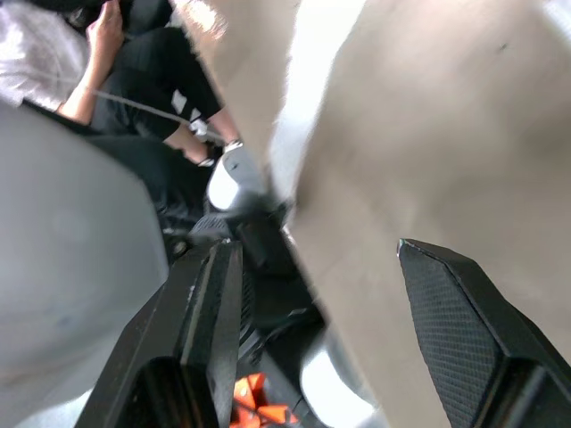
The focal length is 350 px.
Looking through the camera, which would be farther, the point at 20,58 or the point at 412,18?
the point at 20,58

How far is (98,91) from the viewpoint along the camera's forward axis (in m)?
0.906

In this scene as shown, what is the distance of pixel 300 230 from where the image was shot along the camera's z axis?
0.158m

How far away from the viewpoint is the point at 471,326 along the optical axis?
66 mm

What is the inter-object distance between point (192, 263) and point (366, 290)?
0.076 metres

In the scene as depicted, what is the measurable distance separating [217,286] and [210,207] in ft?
1.118

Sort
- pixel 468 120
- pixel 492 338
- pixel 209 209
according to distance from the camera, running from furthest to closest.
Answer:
pixel 209 209
pixel 468 120
pixel 492 338

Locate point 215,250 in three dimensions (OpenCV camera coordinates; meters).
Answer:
(-0.017, 0.007, 0.082)

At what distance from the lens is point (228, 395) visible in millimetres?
71

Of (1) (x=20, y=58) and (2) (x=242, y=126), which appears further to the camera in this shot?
(1) (x=20, y=58)

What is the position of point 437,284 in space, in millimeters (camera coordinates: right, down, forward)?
(35, 15, 80)

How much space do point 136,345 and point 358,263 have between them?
93mm

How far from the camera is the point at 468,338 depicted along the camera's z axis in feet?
0.220

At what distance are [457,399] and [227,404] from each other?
0.047m

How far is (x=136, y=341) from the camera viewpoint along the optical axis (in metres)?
0.062

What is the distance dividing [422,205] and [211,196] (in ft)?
1.018

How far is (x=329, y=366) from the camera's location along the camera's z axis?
0.252 metres

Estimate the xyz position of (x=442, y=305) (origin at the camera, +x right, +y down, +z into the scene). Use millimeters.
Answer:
(35, 19, 77)

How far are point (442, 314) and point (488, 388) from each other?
0.057 feet

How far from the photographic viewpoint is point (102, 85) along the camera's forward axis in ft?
2.994

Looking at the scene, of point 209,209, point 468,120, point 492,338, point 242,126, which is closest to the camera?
point 492,338

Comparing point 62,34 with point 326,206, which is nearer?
point 326,206

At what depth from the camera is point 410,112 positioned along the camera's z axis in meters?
0.135
